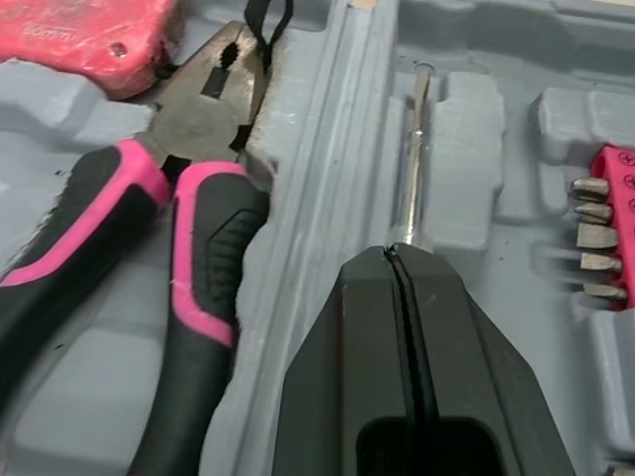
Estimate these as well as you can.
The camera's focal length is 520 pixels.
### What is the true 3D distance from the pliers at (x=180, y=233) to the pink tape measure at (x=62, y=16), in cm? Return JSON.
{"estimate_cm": 9}

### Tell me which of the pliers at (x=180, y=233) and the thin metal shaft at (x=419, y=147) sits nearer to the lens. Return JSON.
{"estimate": "pliers"}

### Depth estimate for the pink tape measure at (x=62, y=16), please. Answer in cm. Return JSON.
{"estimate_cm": 15}

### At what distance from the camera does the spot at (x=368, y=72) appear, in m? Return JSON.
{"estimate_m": 0.14}

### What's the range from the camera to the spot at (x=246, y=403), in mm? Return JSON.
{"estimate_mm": 95}

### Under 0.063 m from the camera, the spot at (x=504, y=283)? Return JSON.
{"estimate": false}

